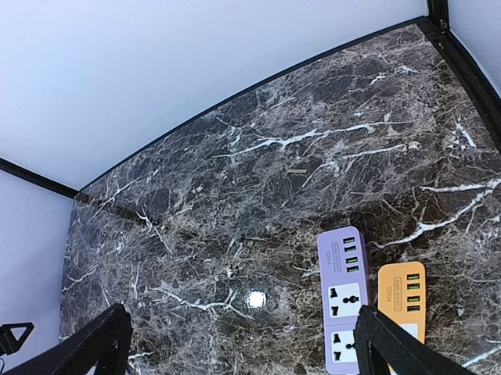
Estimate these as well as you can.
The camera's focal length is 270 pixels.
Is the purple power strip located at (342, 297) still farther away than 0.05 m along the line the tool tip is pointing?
yes
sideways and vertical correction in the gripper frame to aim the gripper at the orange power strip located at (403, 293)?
0.154 m to the right, then 0.096 m down
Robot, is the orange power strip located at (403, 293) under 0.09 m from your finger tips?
no
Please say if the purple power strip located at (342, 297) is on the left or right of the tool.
right
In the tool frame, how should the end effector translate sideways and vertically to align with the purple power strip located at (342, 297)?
0.102 m to the right, then 0.122 m down
